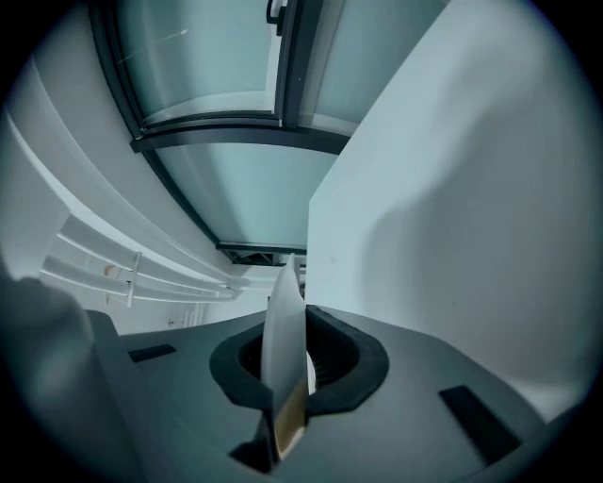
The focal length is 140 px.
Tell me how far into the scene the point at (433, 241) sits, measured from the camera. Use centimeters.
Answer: 10.6 cm
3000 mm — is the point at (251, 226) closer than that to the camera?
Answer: yes
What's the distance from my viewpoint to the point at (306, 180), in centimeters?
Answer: 92.5 cm
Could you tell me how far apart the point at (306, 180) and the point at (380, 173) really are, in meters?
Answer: 0.796 m
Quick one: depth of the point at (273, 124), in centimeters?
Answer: 54.0 cm
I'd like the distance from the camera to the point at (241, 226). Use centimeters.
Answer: 150.2 cm
